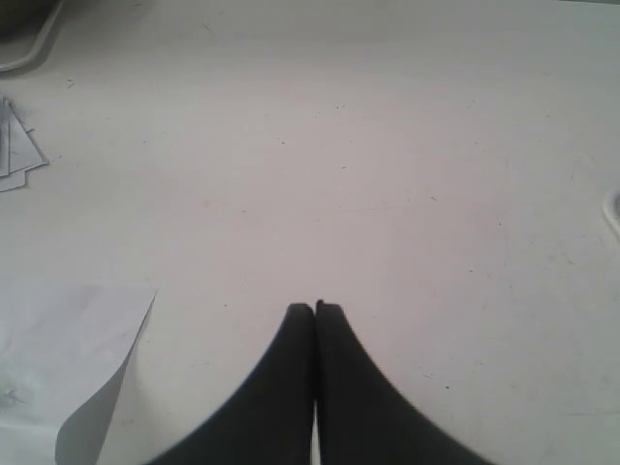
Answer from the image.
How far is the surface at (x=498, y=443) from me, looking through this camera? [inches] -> 8.8 in
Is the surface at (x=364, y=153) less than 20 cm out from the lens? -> No
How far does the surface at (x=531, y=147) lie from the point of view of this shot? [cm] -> 39.8 cm
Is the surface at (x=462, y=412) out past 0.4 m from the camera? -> No
